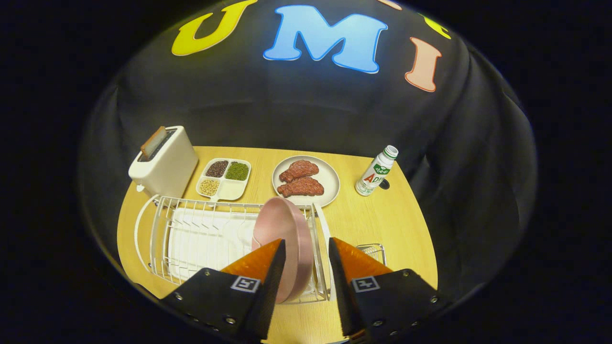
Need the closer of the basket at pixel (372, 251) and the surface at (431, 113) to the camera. The basket at pixel (372, 251)
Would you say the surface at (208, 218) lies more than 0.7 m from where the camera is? No
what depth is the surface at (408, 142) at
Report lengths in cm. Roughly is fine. 62 cm
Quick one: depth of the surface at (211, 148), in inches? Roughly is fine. 20 in
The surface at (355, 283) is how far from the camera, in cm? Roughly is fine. 6 cm
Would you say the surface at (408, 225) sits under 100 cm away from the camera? Yes
